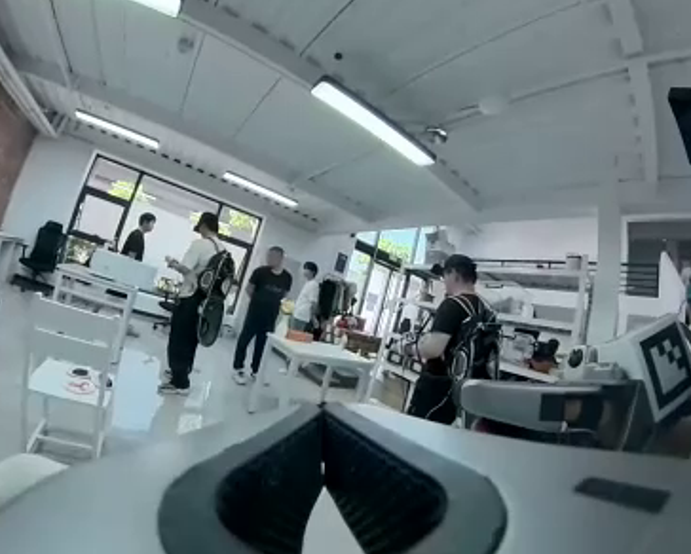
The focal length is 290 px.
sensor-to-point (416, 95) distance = 6.5 feet
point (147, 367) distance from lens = 8.1 feet
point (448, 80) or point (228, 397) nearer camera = Point (448, 80)
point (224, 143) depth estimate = 10.7 feet
